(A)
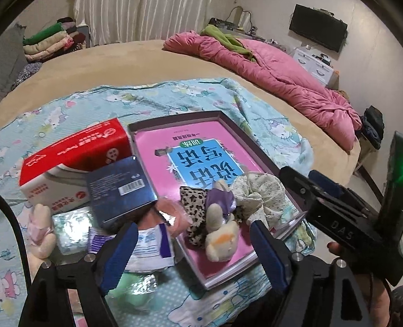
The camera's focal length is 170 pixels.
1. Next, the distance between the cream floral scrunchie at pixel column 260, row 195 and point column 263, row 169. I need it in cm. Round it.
12 cm
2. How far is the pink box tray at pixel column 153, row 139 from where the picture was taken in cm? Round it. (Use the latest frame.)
32 cm
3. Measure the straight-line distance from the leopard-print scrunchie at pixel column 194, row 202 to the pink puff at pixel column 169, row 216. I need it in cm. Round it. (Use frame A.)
5 cm
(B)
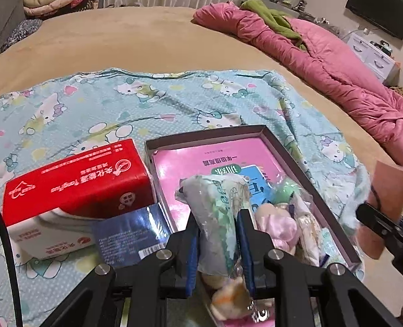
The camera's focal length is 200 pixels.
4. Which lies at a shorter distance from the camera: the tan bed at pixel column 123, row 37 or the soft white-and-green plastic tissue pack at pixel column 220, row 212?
the soft white-and-green plastic tissue pack
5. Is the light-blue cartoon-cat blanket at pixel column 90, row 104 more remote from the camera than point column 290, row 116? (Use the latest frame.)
no
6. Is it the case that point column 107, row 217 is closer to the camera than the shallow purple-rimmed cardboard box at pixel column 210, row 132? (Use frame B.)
yes
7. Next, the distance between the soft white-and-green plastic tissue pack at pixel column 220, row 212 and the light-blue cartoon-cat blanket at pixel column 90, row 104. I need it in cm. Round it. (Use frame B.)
40 cm
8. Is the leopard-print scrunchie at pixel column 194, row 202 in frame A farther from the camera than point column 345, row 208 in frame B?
no
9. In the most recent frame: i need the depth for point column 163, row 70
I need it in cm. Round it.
50 cm
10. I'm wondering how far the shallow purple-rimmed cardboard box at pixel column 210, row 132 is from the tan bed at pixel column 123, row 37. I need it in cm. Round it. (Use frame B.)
64 cm
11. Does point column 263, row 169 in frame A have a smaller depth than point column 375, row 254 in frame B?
no
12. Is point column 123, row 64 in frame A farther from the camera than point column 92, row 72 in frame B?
yes
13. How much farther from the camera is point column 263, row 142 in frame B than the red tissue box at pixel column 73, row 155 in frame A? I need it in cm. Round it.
21 cm
